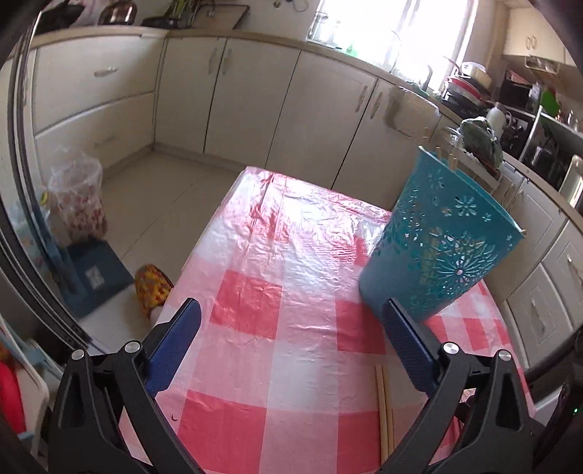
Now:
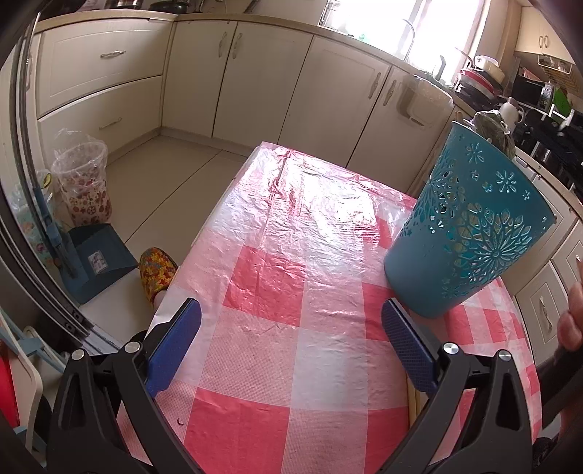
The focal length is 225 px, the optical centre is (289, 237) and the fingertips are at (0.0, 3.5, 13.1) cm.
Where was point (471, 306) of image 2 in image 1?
[450, 316]
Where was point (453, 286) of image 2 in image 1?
[421, 301]
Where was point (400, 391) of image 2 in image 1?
[370, 397]
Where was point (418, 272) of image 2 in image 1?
[387, 289]
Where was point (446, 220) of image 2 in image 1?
[410, 242]
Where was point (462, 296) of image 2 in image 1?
[432, 310]
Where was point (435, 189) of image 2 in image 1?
[400, 213]
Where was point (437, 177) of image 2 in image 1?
[403, 201]
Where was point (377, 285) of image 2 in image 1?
[350, 301]
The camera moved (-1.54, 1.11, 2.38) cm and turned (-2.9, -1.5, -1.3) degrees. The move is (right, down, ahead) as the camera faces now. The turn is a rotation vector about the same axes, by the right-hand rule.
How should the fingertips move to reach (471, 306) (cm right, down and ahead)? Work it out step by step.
Match in image 1: (450, 316)
Lens distortion: too large to triangulate
Depth: about 21.6 cm
Right of the camera: about 24.3 cm
Down from the camera: about 9.2 cm
From the fingertips = (right, down, depth) - fingertips = (24.3, 9.2, 21.6) - (0.0, 3.5, 13.1) = (24.3, 5.7, 8.5) cm
Would the fingertips close on that exact spot? no
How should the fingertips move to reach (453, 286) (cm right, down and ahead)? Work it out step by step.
Match in image 1: (421, 301)
Lens distortion: too large to triangulate
Depth: about 14.9 cm
Right of the camera: about 13.8 cm
Down from the camera: about 4.1 cm
From the fingertips = (right, down, depth) - fingertips = (13.8, 4.1, 14.9) - (0.0, 3.5, 13.1) = (13.8, 0.6, 1.8) cm
Would the fingertips close on that exact spot? no
